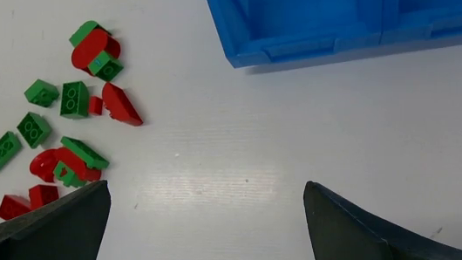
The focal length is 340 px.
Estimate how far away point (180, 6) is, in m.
0.46
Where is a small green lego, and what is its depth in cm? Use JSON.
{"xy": [8, 145], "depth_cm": 50.9}
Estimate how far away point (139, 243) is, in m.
0.42
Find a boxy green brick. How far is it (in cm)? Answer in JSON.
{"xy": [74, 107], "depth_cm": 46.5}
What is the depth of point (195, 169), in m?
0.41
